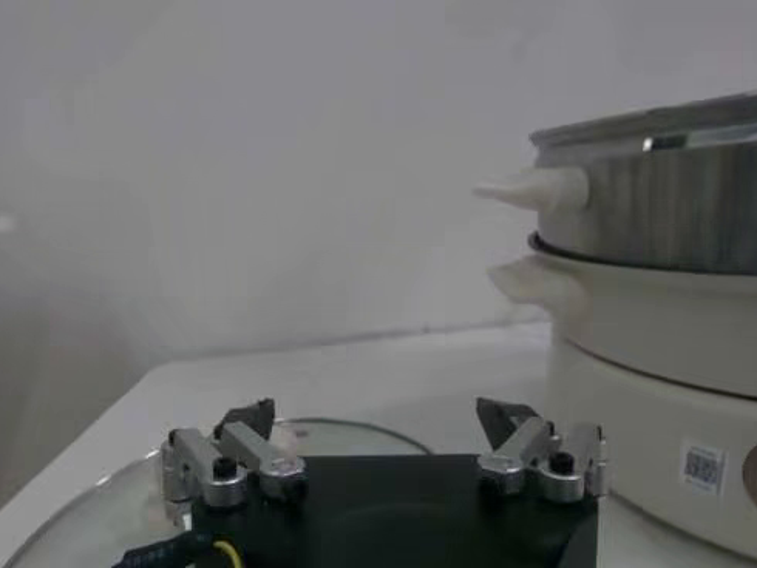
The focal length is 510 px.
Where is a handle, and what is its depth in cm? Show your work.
Location: (547, 190)
Opposite edges: (530, 168), (532, 208)
Size in the image = sqrt((532 - 530)^2 + (208 - 168)^2) = 40 px
Real size: about 2.4 cm
Depth = focal length * real size / size in the image = 510 * 2.4 / 40 = 30.6 cm
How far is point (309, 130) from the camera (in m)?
0.598
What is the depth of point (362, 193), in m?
0.615
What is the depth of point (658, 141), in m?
0.233
